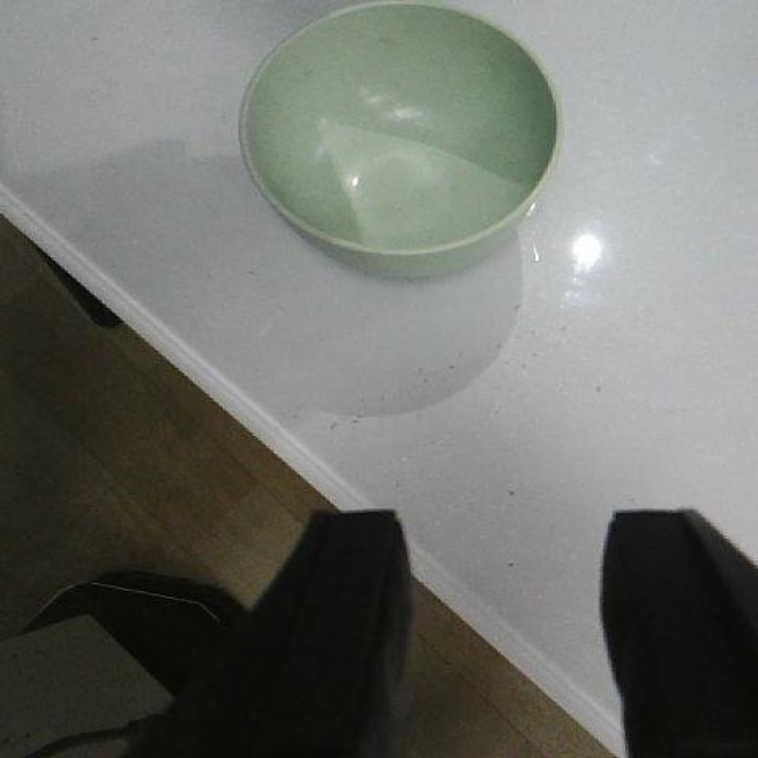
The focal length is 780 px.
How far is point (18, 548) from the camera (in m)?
1.039
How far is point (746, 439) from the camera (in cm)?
34.0
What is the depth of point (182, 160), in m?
0.383
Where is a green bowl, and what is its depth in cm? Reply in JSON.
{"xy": [400, 139], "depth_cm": 37.6}
